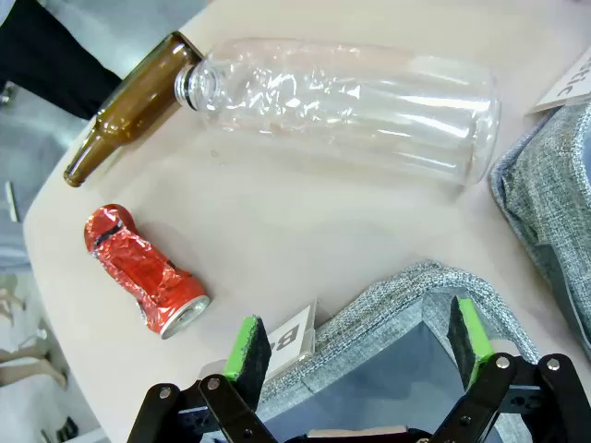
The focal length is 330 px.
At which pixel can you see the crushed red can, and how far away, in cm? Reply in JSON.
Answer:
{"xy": [142, 269], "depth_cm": 24.5}

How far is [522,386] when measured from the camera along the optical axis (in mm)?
75

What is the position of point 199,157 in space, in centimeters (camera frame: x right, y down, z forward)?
(-8.6, -6.2, 28.8)

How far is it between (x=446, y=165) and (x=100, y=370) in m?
0.388

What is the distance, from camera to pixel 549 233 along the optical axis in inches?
5.93

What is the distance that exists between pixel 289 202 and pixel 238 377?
0.580 feet

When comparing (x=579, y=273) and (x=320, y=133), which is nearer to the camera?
(x=579, y=273)

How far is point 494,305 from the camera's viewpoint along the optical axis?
14.1 centimetres

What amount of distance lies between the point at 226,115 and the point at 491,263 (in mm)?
230

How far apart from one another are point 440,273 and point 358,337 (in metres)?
0.053

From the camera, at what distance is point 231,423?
0.242 feet

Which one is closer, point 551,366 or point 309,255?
point 551,366

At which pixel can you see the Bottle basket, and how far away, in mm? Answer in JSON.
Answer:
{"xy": [406, 293], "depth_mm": 155}

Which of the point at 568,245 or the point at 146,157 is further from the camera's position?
the point at 146,157

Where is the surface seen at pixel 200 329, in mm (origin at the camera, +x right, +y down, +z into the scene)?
(-82, 89, 271)

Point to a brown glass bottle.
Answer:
(129, 107)

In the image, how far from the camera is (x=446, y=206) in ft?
0.743

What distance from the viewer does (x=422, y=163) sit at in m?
0.212

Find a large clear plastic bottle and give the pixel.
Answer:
(350, 107)

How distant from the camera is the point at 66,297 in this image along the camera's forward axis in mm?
328

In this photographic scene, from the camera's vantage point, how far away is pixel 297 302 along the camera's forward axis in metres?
0.250
